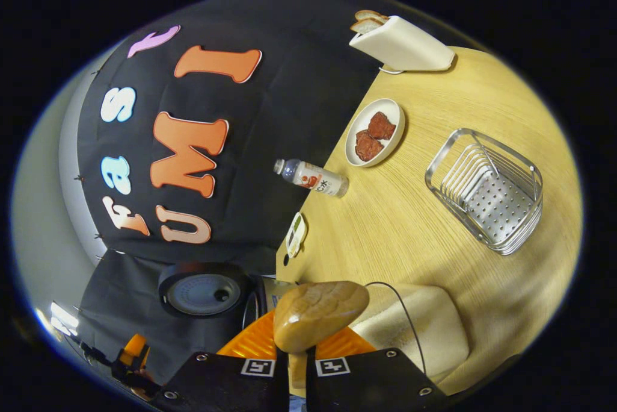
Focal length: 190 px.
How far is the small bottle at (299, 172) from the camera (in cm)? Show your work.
Physical span ≈ 18.8 cm
Opposite edges: (274, 164), (347, 189)
Span in the image = √((347 - 274)² + (189 - 164)²) = 77 px
Depth = focal length × physical span / span in the image = 190 × 18.8 / 77 = 46.4 cm
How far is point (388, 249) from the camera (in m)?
0.286
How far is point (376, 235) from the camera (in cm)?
32.9
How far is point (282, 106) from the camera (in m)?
0.527
